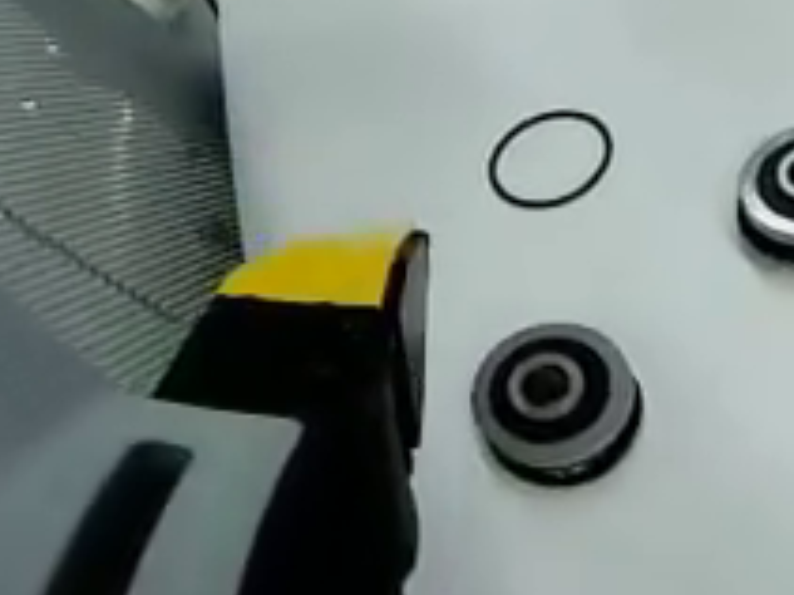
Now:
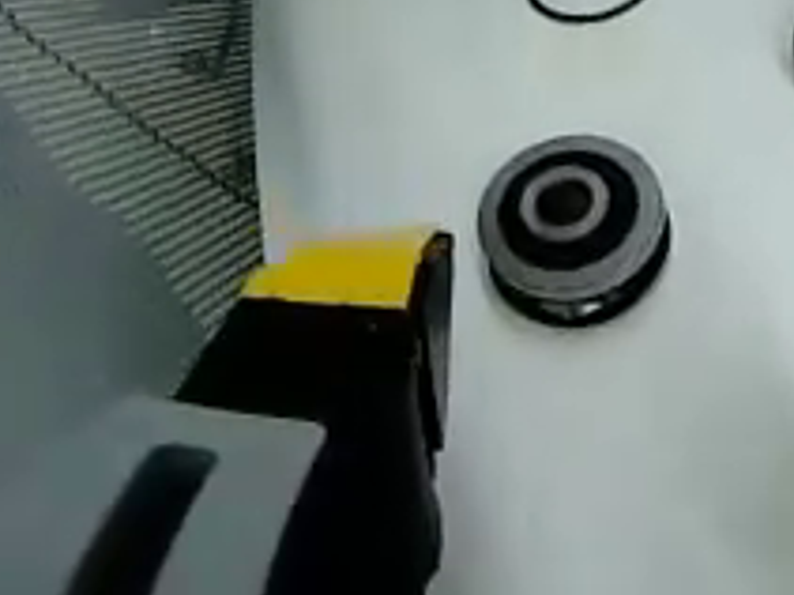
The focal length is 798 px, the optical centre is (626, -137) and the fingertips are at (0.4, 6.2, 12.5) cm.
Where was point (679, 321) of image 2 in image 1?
[657, 480]
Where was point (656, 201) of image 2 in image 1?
[627, 377]
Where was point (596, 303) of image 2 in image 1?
[582, 465]
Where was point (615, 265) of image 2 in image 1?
[595, 435]
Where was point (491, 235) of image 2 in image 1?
[483, 413]
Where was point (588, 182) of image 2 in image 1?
[565, 366]
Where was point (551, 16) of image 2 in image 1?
[514, 203]
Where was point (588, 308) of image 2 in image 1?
[576, 470]
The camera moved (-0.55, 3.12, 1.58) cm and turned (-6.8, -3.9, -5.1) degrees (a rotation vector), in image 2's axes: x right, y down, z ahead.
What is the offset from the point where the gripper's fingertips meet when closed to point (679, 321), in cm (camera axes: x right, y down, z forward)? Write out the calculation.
In image 1: (657, 480)
Lens distortion: too large to triangulate
Estimated depth ≈ 14.9 cm
Right of the camera ≈ 1.1 cm
Down from the camera ≈ 9.7 cm
Offset = (right, down, depth) - fingertips = (1.1, 9.7, 14.9) - (0.4, 6.2, 12.5) = (0.7, 3.5, 2.4) cm
Between the fingers? no
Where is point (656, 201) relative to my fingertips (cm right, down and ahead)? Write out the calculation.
In image 1: (627, 377)
Lens distortion: too large to triangulate
Estimated depth ≈ 16.0 cm
Right of the camera ≈ 0.6 cm
Down from the camera ≈ 7.2 cm
Offset = (right, down, depth) - fingertips = (0.6, 7.2, 16.0) - (0.4, 6.2, 12.5) = (0.2, 1.0, 3.5) cm
Between the fingers? no
